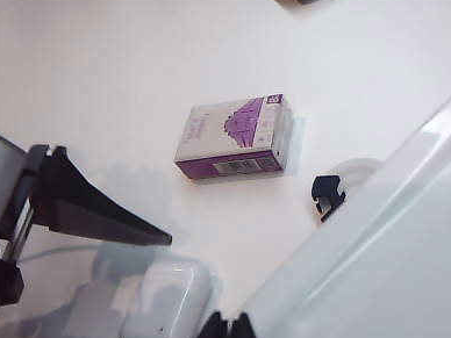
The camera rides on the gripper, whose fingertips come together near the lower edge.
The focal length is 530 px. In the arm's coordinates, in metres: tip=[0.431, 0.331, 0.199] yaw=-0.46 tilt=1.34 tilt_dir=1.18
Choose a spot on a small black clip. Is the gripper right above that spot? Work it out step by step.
Small black clip: pixel (327, 194)
Going straight down, the gripper lands: below the picture
Offset right in the picture ≈ -0.013 m
Offset up in the picture ≈ 0.151 m
Picture right, in the arm's axes = (cos(yaw), sin(yaw)) = (cos(-0.46), sin(-0.46)) = (0.896, -0.444)
Picture up, in the arm's axes = (-sin(yaw), cos(yaw)) = (0.444, 0.896)
Move = offset right × picture right + offset up × picture up = -0.013 × (0.896, -0.444) + 0.151 × (0.444, 0.896) = (0.055, 0.141) m
Target = tip + move = (0.431, 0.331) + (0.055, 0.141) = (0.486, 0.472) m
Distance to move = √(0.055² + 0.141²) = 0.151 m
Lined up (within 0.02 m)? 0.151 ≥ 0.02, so no
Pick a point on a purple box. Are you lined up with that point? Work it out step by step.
Purple box: pixel (240, 136)
Going straight down, the gripper lands: below the picture
Offset right in the picture ≈ -0.069 m
Offset up in the picture ≈ 0.205 m
Picture right, in the arm's axes = (cos(yaw), sin(yaw)) = (cos(-0.46), sin(-0.46)) = (0.896, -0.444)
Picture up, in the arm's axes = (-sin(yaw), cos(yaw)) = (0.444, 0.896)
Move = offset right × picture right + offset up × picture up = -0.069 × (0.896, -0.444) + 0.205 × (0.444, 0.896) = (0.029, 0.214) m
Target = tip + move = (0.431, 0.331) + (0.029, 0.214) = (0.460, 0.545) m
Distance to move = √(0.029² + 0.214²) = 0.216 m
Lined up (within 0.02 m)? 0.216 ≥ 0.02, so no
